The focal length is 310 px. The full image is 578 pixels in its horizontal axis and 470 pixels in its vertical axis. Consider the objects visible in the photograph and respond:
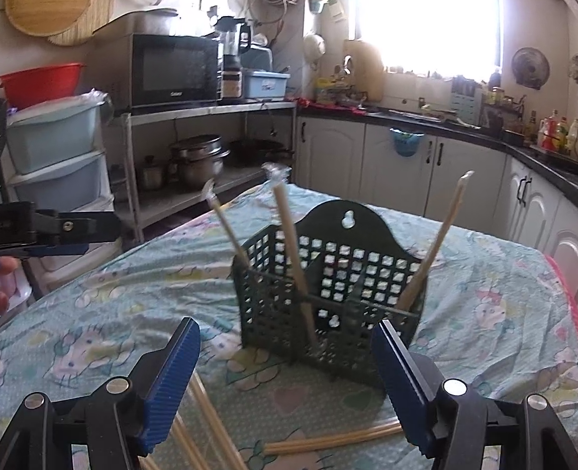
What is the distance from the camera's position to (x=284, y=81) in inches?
66.16

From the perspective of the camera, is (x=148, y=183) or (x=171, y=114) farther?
(x=148, y=183)

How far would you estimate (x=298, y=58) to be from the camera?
1.892 metres

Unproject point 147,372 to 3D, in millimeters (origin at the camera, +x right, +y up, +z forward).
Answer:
(-42, -41, 78)

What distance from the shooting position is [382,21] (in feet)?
6.125

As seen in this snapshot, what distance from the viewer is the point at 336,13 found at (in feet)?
6.211

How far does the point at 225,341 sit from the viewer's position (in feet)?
1.100

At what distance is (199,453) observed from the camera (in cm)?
20.7

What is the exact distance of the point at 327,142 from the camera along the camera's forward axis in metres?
1.789

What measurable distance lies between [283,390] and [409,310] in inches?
5.69

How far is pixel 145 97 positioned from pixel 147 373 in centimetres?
103.3

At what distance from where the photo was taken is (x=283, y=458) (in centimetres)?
21.0

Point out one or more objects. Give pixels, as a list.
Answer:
- dark green lattice utensil basket [329,298]

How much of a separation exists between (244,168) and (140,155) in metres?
0.558

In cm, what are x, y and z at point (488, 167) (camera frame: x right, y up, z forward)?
(108.4, 37.7, 140.0)

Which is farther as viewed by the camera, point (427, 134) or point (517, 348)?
point (427, 134)

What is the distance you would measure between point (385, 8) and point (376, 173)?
4.595 feet

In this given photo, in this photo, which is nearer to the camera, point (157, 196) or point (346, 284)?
point (346, 284)
